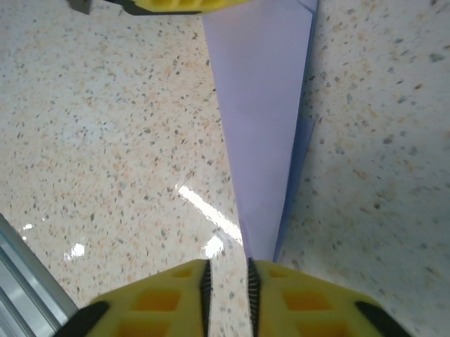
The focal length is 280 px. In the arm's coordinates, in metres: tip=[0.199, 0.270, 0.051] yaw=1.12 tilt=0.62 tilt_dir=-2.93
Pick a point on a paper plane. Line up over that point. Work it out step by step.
Paper plane: pixel (260, 105)
Spot straight below the gripper: (266, 243)
Error right in the image ≈ -0.001 m
Error up in the image ≈ 0.066 m
Image right, in the arm's axes = (cos(yaw), sin(yaw)) = (cos(1.12), sin(1.12)) = (0.436, 0.900)
Image up, in the arm's axes = (-sin(yaw), cos(yaw)) = (-0.900, 0.436)
Move = error right × image right + error up × image up = -0.001 × (0.436, 0.900) + 0.066 × (-0.900, 0.436) = (-0.060, 0.028) m
New position = tip + move = (0.199, 0.270) + (-0.060, 0.028) = (0.139, 0.298) m
Distance to move = √((-0.060)² + 0.028²) = 0.066 m
Lined up already (within 0.02 m)? 0.066 ≥ 0.02, so no
